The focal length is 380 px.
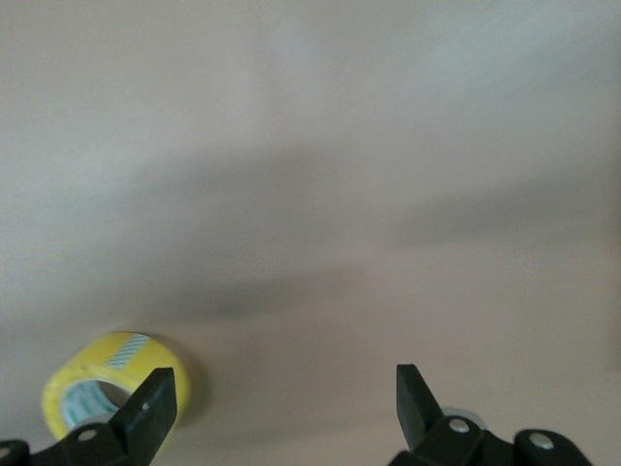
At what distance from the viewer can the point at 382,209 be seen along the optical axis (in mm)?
296

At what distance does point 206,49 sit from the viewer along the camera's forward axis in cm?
27.2

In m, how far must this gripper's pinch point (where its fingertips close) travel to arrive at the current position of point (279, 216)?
0.159

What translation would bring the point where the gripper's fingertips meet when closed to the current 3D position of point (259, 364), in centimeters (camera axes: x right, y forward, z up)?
(-3.8, 17.9, -5.9)

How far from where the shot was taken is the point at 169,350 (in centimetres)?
34.3

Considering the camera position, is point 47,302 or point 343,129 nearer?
point 343,129

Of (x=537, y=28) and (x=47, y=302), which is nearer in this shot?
(x=537, y=28)

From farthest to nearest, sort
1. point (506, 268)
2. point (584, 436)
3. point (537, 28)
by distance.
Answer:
point (584, 436), point (506, 268), point (537, 28)

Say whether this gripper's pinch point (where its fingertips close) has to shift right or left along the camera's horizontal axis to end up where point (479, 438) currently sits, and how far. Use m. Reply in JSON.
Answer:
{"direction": "right", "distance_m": 0.055}

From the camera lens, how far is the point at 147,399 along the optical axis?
0.124m

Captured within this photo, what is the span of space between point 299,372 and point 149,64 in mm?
282

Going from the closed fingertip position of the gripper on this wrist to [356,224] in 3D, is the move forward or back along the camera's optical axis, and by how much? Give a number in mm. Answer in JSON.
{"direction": "forward", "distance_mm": 137}

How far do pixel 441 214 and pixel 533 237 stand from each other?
2.91 inches

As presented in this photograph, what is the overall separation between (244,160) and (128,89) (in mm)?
101

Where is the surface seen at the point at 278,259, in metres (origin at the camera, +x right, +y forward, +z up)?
(-0.028, 0.314, -0.021)

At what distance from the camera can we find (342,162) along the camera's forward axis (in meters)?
0.288

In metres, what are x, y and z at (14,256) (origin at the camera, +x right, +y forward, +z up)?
(-0.265, 0.330, -0.020)

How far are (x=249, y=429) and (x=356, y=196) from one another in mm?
249

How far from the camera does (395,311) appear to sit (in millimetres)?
318

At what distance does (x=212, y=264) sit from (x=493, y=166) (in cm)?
23.6

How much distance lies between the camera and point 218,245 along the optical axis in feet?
1.030

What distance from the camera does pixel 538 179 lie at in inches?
11.02

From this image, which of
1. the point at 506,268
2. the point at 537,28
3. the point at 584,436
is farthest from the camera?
the point at 584,436

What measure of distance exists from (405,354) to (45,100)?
0.360 metres

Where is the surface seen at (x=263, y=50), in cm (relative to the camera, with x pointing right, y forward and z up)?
(-3.6, 27.1, 13.3)

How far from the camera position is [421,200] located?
0.291 m

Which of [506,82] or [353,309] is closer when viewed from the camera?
[506,82]
